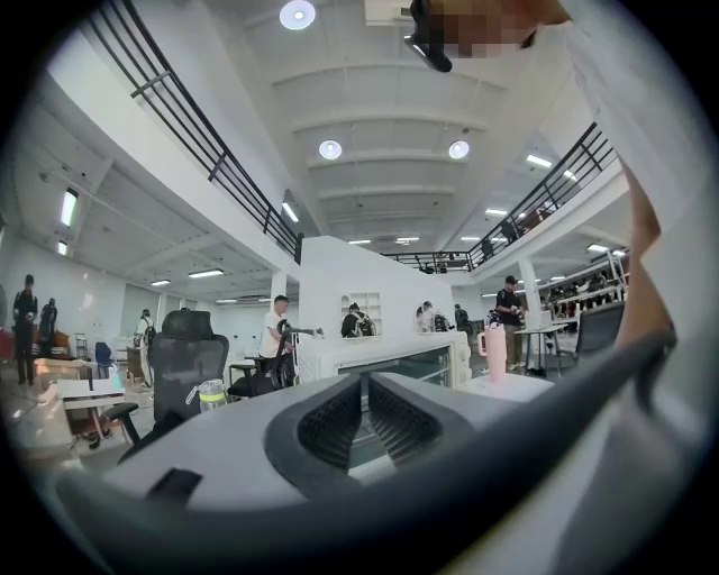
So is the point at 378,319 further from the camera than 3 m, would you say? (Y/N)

Y

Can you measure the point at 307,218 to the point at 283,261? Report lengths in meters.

2.86 m

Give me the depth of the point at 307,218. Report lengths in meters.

5.66 m

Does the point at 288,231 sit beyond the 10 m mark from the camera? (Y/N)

N

